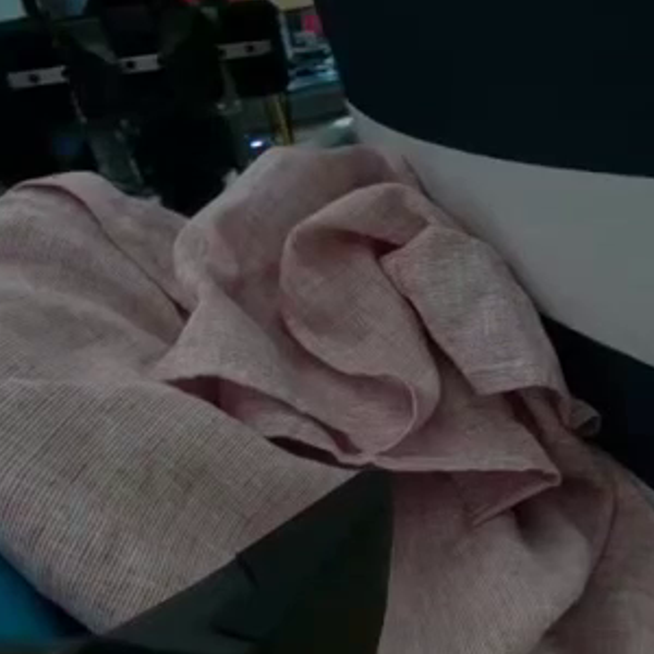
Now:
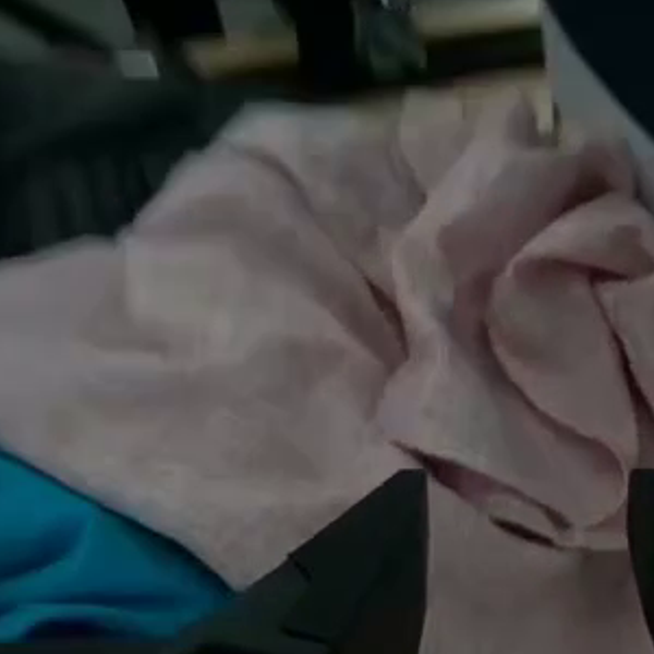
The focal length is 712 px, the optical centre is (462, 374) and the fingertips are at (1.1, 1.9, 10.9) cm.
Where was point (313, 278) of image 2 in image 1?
[107, 290]
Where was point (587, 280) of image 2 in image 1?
[371, 254]
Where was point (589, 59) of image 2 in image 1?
[376, 118]
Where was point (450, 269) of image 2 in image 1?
[229, 248]
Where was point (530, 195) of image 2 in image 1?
[308, 188]
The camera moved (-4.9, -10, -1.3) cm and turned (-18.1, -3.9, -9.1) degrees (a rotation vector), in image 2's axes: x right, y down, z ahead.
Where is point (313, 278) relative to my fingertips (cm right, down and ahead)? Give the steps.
In image 1: (107, 290)
Lens distortion: small
Without the rotation = (107, 290) rotated by (18.1, 3.9, 9.1) degrees = (170, -6)
Shift in y = -6 - 278 = -284 px
Pixels from centre = -6 - 374 = -380 px
Depth = (focal length * move down - pixels from centre * move ahead) / shift = (712 * (-10) - (-380) * (-1.3)) / (-284) = (-7120 - 494) / (-284) = -7614 / (-284) = 26.8 cm
Right of the camera = (x - centre x) * depth / focal length = (313 - 462) * 26.8 / 712 = -5.6 cm
Down from the camera = (y - centre y) * depth / focal length = (278 - 374) * 26.8 / 712 = -3.6 cm
Offset = (right, down, depth) - fingertips = (-5.6, -3.6, 26.8) - (1.1, 1.9, 10.9) = (-6.7, -5.5, 15.9) cm
Between the fingers? no
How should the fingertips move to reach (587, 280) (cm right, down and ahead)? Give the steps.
In image 1: (371, 254)
Lens distortion: small
Without the rotation = (371, 254) rotated by (18.1, 3.9, 9.1) degrees = (454, -8)
Shift in y = -8 - 280 = -288 px
Pixels from centre = -8 - 374 = -382 px
Depth = (focal length * move down - pixels from centre * move ahead) / shift = (712 * (-10) - (-382) * (-1.3)) / (-288) = (-7120 - 496.6) / (-288) = -7616.6 / (-288) = 26.4 cm
Right of the camera = (x - centre x) * depth / focal length = (587 - 462) * 26.4 / 712 = 4.6 cm
Down from the camera = (y - centre y) * depth / focal length = (280 - 374) * 26.4 / 712 = -3.5 cm
Offset = (right, down, depth) - fingertips = (4.6, -3.5, 26.4) - (1.1, 1.9, 10.9) = (3.5, -5.4, 15.5) cm
Between the fingers? no
